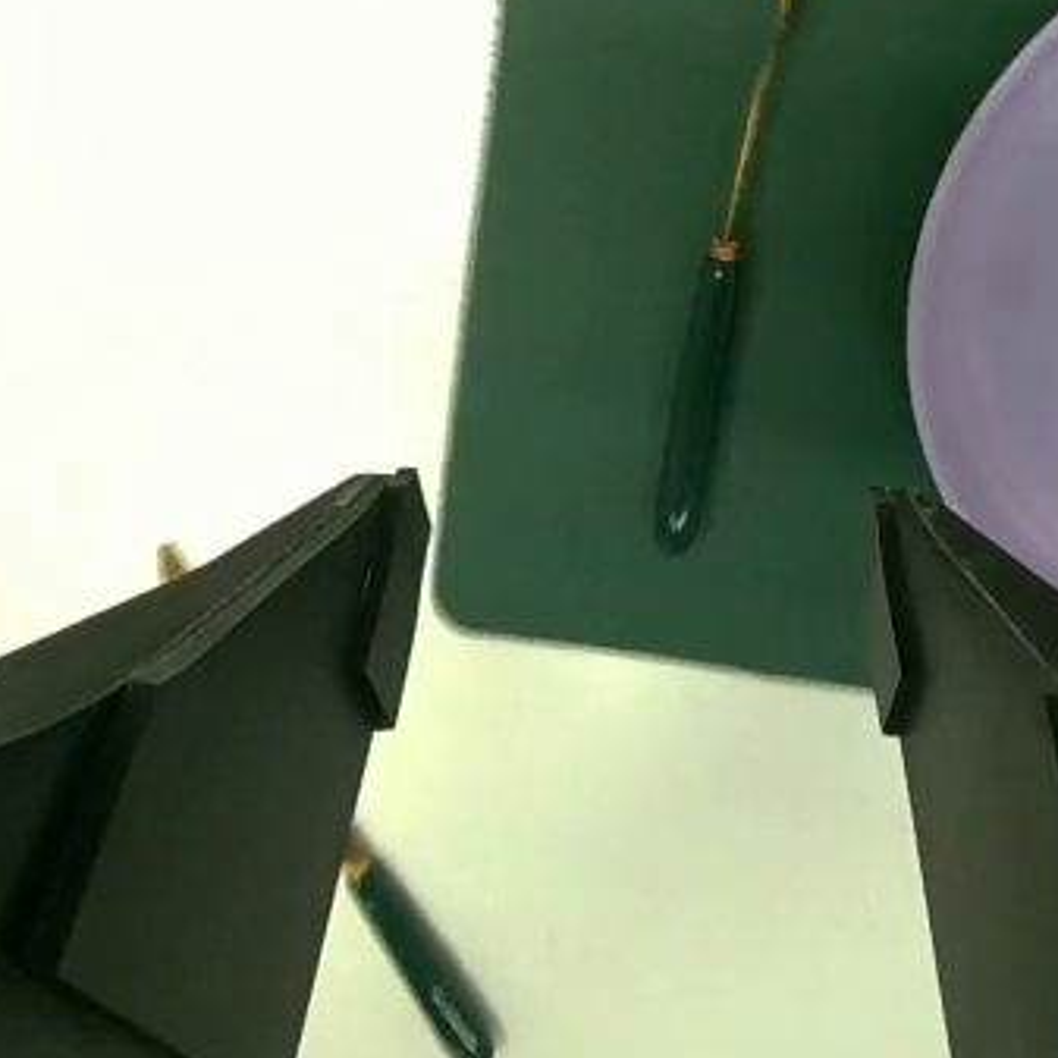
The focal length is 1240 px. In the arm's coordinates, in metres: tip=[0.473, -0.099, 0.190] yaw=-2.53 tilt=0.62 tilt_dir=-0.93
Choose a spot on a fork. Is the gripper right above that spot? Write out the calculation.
Fork: at (733, 237)
Where the gripper would land: (683, 263)
Offset right in the image ≈ 0.013 m
Offset up in the image ≈ 0.007 m
Image right, in the arm's axes = (cos(yaw), sin(yaw)) = (cos(-2.53), sin(-2.53)) = (-0.819, -0.574)
Image up, in the arm's axes = (-sin(yaw), cos(yaw)) = (0.574, -0.819)
Move = offset right · image right + offset up · image up = 0.013 · (-0.819, -0.574) + 0.007 · (0.574, -0.819) = (-0.007, -0.013) m
Target = tip + move = (0.473, -0.099) + (-0.007, -0.013) = (0.466, -0.112) m
Distance to move = √((-0.007)² + (-0.013)²) = 0.015 m
Lined up (within 0.02 m)? 0.015 < 0.02, so yes
